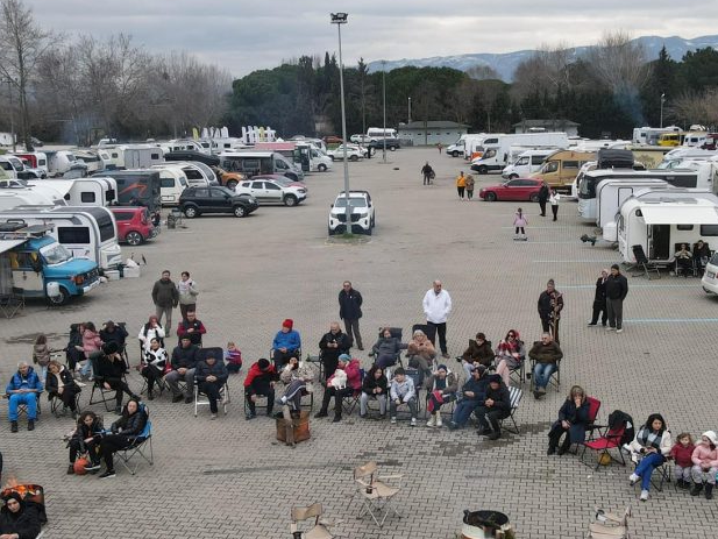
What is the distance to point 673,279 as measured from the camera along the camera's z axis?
23316 mm

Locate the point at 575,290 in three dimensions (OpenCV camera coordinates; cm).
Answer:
(516, 50, 2247)

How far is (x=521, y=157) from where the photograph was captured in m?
51.6

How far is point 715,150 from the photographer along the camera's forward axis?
55.6 m

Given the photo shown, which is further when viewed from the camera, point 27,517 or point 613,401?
point 613,401

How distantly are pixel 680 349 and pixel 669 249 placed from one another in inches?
305

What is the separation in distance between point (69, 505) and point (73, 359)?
15.6ft

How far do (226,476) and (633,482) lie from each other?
489 cm

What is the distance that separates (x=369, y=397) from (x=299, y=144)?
172ft

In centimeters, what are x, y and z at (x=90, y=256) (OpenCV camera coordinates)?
(-684, -33, 2453)

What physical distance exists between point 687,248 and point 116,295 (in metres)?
14.1

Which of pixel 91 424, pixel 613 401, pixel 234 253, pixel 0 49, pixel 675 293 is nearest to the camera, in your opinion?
pixel 91 424

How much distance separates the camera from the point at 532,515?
10.3m

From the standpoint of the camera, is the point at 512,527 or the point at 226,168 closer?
the point at 512,527

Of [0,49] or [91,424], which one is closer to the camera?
[91,424]

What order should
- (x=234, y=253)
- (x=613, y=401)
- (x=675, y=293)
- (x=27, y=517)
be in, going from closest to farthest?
(x=27, y=517) < (x=613, y=401) < (x=675, y=293) < (x=234, y=253)

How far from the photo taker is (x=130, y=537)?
10.1 meters

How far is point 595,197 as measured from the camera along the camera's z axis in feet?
110

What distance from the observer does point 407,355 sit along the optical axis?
14.9 m

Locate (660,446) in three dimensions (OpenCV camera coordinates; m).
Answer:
(3.49, 2.05, 10.89)

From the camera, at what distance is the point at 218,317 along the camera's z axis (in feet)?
67.3

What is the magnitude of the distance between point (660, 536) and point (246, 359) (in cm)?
912

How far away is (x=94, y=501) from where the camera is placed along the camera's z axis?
36.6 feet
